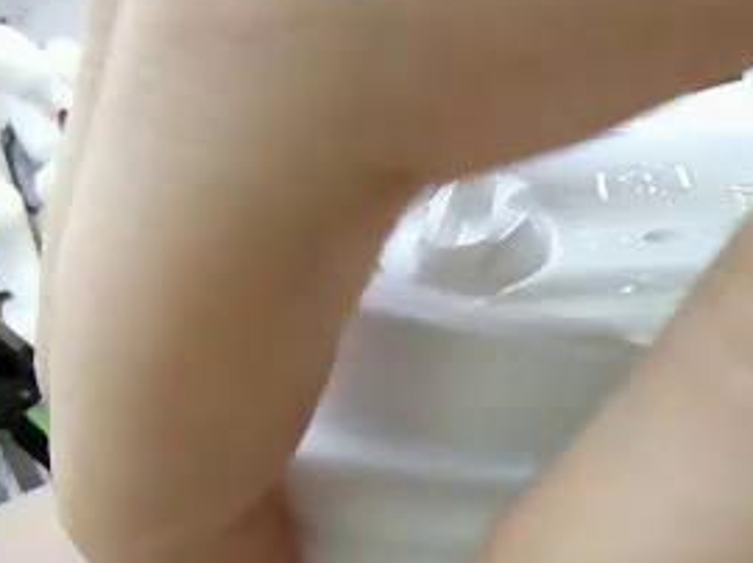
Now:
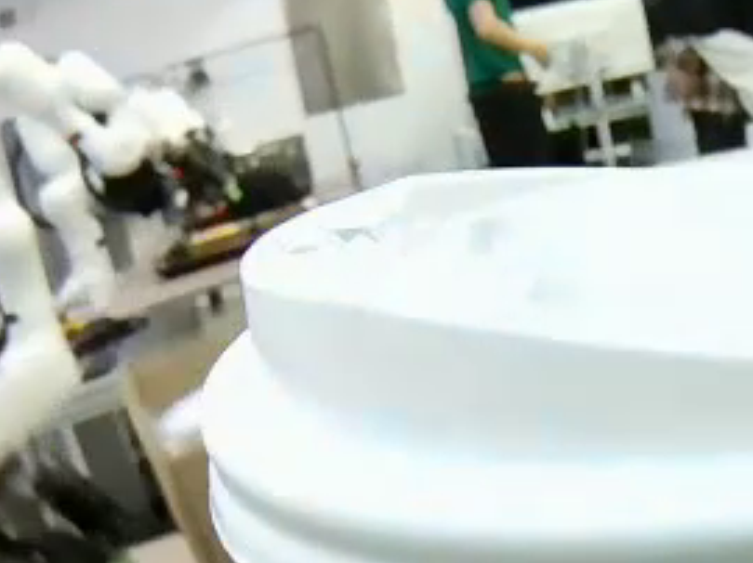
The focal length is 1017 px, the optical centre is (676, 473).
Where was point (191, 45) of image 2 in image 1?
hidden
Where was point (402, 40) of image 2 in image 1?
hidden
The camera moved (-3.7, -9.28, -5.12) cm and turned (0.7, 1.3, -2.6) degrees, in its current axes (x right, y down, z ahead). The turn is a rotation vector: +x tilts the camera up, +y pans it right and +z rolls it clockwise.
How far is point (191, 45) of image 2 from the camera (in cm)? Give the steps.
Same point in image 1: hidden, so can't triangulate
Estimated depth ≈ 511.0 cm
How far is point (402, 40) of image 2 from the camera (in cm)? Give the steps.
Same point in image 1: hidden, so can't triangulate
Estimated depth ≈ 557.0 cm
